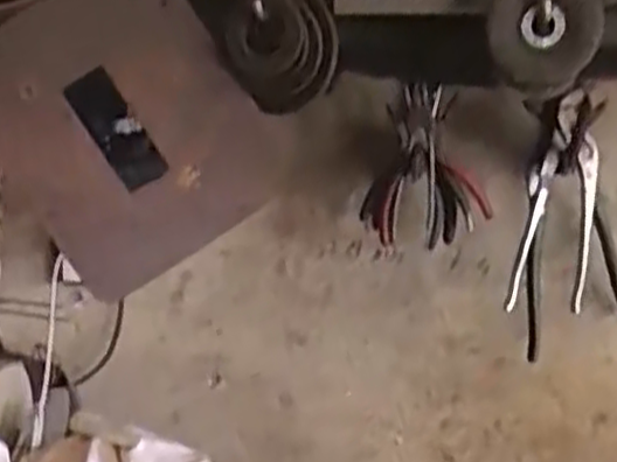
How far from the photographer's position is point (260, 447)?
3.414 feet

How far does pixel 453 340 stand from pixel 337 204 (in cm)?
20.0

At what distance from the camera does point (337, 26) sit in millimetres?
628

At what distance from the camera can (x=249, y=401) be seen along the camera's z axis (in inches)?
40.73

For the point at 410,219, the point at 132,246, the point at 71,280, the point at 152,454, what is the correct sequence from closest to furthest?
the point at 132,246
the point at 152,454
the point at 410,219
the point at 71,280

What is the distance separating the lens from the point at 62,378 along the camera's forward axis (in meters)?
1.038

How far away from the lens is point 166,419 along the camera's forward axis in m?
1.049

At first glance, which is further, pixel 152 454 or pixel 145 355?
pixel 145 355

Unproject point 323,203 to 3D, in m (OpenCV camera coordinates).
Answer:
(0.016, -0.030, 0.993)

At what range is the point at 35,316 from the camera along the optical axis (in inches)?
37.88

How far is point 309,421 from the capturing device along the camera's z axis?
3.378 feet

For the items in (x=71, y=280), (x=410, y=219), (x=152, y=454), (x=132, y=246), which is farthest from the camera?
(x=71, y=280)

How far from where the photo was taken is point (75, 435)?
2.859 feet

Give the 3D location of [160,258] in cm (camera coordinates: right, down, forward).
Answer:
(-11.7, 2.2, 70.8)

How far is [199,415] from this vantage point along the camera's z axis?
1.044 meters

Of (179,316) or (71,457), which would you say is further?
(179,316)

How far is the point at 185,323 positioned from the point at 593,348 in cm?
44.9

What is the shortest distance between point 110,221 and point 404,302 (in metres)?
0.411

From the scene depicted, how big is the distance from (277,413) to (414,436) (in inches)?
6.25

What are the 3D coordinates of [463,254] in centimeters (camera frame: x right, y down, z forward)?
(16.4, 2.5, 95.1)

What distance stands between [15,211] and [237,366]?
0.313 metres

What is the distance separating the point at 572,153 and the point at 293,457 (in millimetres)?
469
